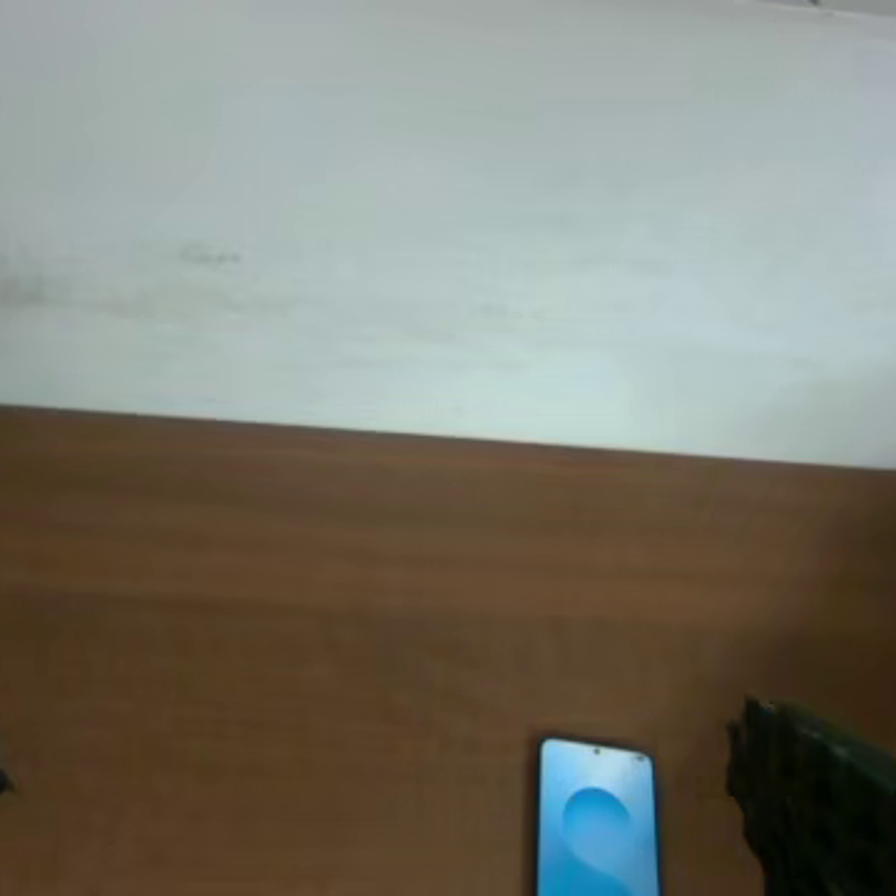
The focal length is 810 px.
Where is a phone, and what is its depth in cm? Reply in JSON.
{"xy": [593, 797], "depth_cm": 50.7}
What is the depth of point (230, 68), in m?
0.400
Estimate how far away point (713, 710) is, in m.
0.556
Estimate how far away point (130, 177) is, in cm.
45.6
